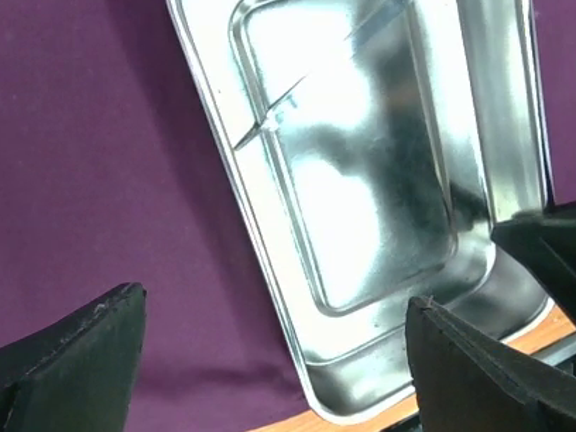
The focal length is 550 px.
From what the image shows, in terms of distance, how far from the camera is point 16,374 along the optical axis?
8.3cm

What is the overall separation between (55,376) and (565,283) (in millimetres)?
271

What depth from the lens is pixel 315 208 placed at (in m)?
0.285

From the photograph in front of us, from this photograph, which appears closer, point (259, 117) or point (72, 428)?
point (72, 428)

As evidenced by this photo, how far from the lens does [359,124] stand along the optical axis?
284 millimetres

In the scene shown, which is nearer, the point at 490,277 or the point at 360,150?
the point at 360,150

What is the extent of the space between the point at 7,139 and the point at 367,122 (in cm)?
16.8

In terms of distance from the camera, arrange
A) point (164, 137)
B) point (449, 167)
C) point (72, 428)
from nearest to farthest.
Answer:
point (72, 428) → point (164, 137) → point (449, 167)

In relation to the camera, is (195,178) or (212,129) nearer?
(212,129)

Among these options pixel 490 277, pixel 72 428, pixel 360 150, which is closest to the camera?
pixel 72 428

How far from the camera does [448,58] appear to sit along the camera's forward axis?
0.304m

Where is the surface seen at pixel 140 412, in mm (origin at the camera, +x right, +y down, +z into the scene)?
(-70, 93, 256)

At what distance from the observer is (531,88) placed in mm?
299

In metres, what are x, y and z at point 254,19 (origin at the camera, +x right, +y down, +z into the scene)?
(-0.015, -0.089, 0.251)

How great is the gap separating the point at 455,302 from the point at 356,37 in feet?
0.545

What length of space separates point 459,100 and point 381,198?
7.3cm

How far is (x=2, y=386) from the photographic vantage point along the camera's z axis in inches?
3.05

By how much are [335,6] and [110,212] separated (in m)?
0.142

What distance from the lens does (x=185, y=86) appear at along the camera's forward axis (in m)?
0.247

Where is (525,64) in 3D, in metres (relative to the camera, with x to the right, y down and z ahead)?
(0.126, -0.081, 0.297)

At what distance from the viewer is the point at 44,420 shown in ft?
0.280

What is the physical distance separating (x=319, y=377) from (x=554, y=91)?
0.243 metres

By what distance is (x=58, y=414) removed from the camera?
9.1 centimetres
